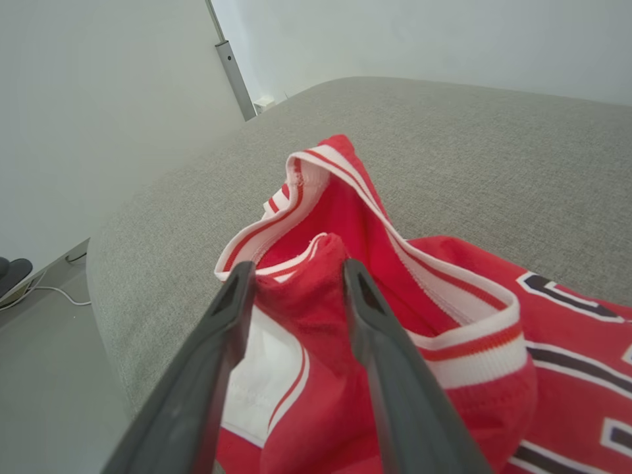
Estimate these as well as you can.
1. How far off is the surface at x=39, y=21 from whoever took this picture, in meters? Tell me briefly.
The distance from the camera to the surface at x=39, y=21 is 0.696 meters.
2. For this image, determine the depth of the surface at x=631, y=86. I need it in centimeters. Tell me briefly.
The range from the camera to the surface at x=631, y=86 is 37.4 centimeters.
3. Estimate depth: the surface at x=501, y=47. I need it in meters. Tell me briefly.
Measured from the camera, the surface at x=501, y=47 is 0.470 meters away.
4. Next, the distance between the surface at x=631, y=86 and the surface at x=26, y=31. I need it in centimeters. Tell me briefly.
The surface at x=631, y=86 and the surface at x=26, y=31 are 107.9 centimeters apart.
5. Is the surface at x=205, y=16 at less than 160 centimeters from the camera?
Yes
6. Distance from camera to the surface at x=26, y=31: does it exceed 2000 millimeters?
No
